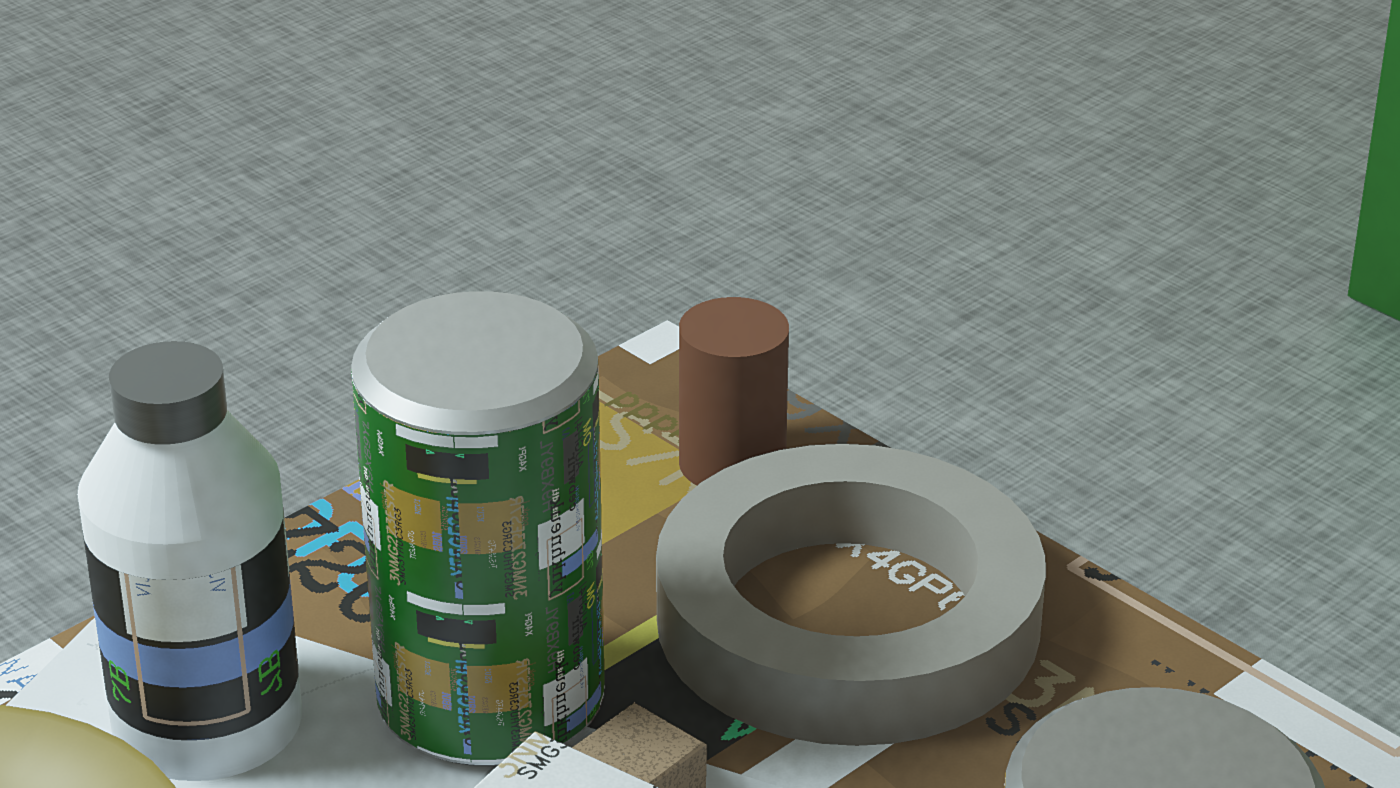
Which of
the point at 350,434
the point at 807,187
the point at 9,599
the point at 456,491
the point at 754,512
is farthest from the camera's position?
the point at 807,187

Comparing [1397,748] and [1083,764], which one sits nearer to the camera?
[1083,764]

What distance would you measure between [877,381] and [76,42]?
3.025 ft

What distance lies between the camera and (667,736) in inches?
32.01

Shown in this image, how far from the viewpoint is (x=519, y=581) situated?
793mm

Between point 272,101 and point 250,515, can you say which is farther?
point 272,101

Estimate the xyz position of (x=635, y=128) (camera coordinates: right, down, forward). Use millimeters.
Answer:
(-58, -238, 2643)

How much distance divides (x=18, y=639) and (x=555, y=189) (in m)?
0.709

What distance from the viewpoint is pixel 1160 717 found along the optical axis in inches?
31.40

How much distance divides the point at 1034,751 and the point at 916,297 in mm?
1636

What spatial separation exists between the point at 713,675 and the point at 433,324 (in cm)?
13.6

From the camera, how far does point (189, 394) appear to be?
77.4 centimetres

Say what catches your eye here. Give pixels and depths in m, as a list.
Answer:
- bottle [189, 571]: 0.786 m
- can [481, 523]: 0.780 m

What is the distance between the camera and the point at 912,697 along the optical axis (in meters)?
0.836

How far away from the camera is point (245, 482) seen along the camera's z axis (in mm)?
790

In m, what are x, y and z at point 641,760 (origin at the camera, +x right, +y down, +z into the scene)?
(-0.016, 0.100, 0.805)

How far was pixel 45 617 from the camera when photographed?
6.762 feet

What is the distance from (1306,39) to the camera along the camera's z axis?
279.0 cm
